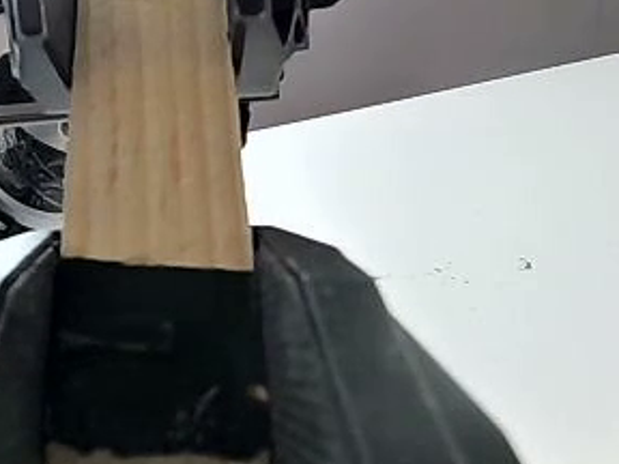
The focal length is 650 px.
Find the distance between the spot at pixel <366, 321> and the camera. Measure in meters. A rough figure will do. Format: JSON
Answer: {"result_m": 0.08}
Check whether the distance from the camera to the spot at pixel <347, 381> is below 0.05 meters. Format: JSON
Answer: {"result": false}
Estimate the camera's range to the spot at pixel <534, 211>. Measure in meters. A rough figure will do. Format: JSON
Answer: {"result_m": 0.61}
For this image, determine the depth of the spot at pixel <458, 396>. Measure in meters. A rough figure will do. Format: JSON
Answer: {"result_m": 0.07}
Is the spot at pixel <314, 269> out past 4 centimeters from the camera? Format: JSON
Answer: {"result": true}
